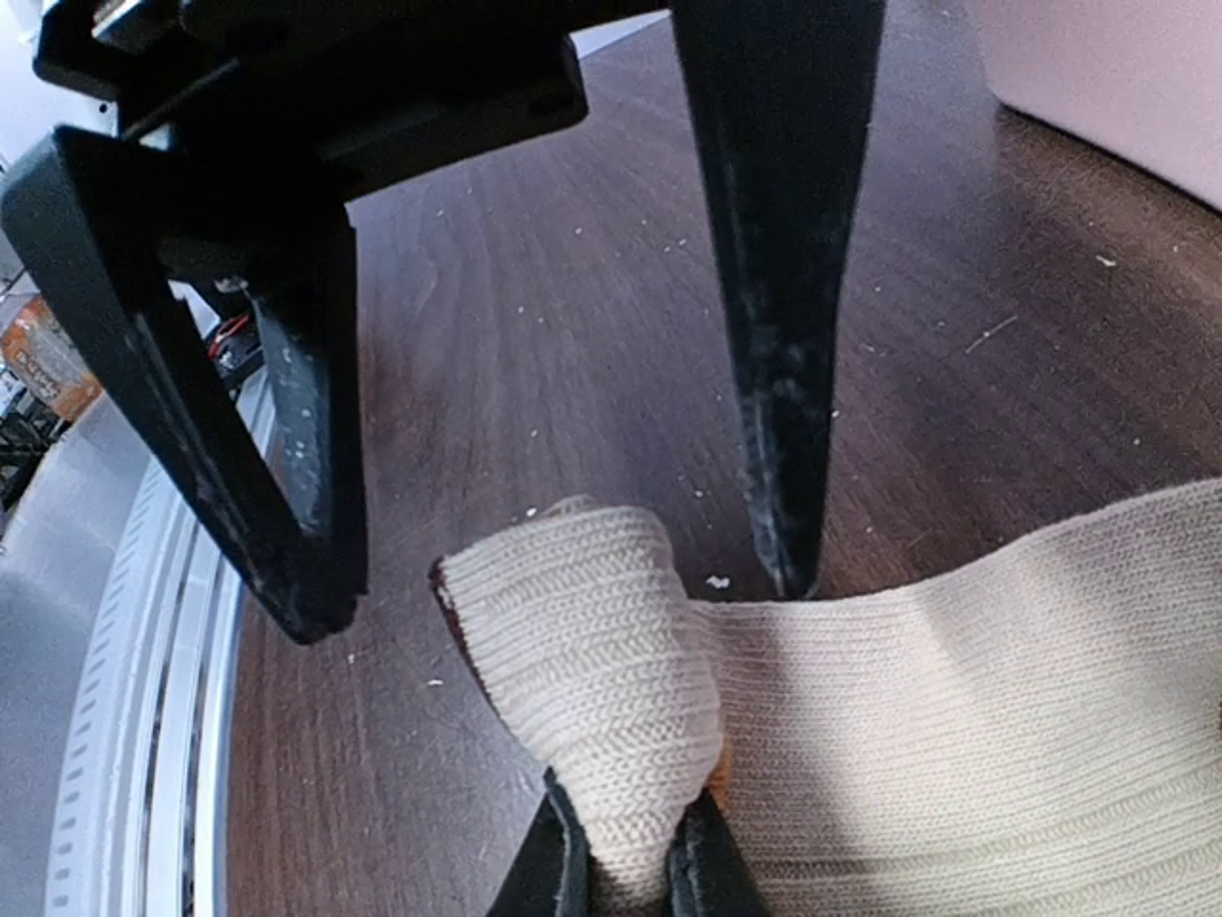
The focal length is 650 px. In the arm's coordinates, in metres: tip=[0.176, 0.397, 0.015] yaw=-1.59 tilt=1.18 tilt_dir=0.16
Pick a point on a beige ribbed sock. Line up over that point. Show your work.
Beige ribbed sock: at (986, 736)
Going straight down, the gripper lands at: (630, 801)
Error right in the image ≈ 0.056 m
Error up in the image ≈ 0.001 m
Image right, in the arm's axes = (cos(yaw), sin(yaw)) = (cos(-1.59), sin(-1.59)) = (-0.019, -1.000)
Image up, in the arm's axes = (-sin(yaw), cos(yaw)) = (1.000, -0.019)
Move = error right · image right + error up · image up = 0.056 · (-0.019, -1.000) + 0.001 · (1.000, -0.019) = (0.000, -0.056) m
Target = tip + move = (0.176, 0.397) + (0.000, -0.056) = (0.176, 0.341) m
Distance to move = √(0.000² + (-0.056)²) = 0.056 m
Already lined up (within 0.02 m)? 0.056 ≥ 0.02, so no
